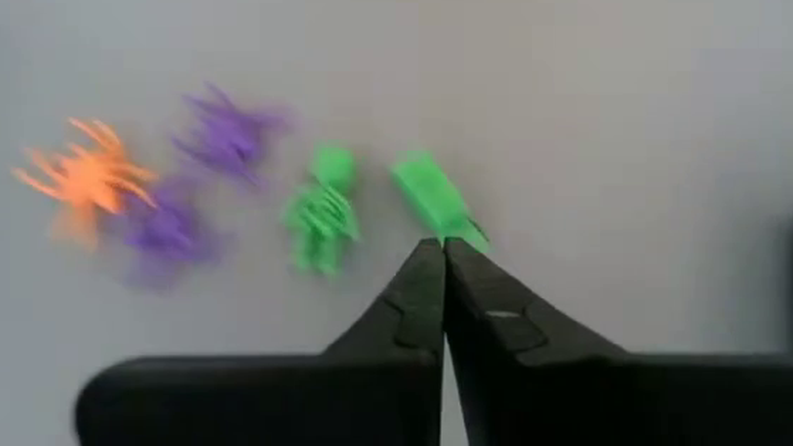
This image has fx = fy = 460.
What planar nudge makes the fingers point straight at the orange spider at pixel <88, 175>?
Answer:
left: 9.7 centimeters, then up: 1.4 centimeters
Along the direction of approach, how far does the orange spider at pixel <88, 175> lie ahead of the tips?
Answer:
2.5 centimeters
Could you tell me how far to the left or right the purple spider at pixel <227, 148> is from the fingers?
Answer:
left: 6.0 centimeters
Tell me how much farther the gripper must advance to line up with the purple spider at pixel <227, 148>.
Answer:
3.4 centimeters
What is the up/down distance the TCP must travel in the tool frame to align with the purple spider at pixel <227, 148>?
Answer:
up: 1.9 centimeters
